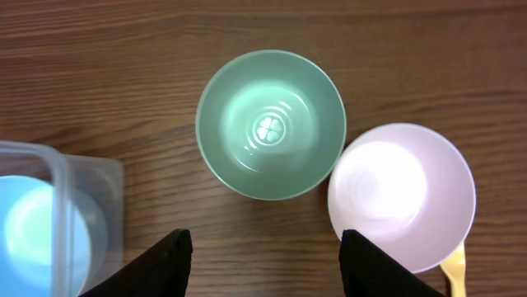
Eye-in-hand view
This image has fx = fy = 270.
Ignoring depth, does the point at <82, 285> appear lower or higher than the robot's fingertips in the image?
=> Lower.
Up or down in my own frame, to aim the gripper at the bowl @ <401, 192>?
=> Down.
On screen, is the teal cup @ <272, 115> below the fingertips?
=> No.
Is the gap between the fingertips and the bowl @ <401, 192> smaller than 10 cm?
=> No.
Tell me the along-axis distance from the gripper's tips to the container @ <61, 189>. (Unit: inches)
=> 2.4 in.
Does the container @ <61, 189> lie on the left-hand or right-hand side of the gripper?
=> Left.
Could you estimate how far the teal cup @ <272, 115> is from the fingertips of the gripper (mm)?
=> 176 mm.
